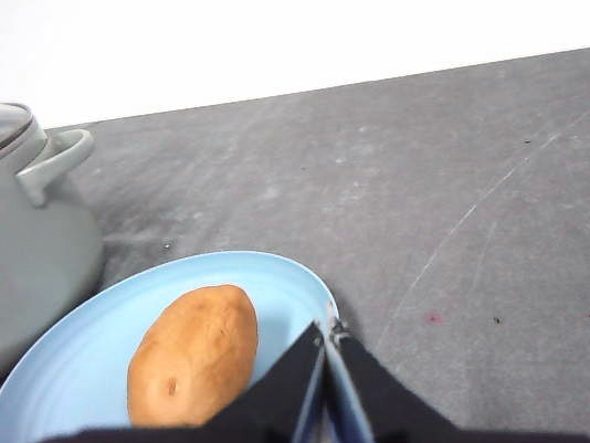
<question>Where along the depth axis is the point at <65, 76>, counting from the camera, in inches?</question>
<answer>Around 34.0 inches</answer>
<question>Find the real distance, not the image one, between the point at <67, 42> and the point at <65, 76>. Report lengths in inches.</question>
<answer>Around 2.3 inches</answer>
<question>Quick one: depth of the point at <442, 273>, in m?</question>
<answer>Around 0.334 meters</answer>
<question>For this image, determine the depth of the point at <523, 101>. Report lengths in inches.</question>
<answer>Around 21.9 inches</answer>
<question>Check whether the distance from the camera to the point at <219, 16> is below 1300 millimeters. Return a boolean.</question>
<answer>True</answer>
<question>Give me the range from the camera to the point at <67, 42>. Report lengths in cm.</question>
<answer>Around 83.1 centimeters</answer>
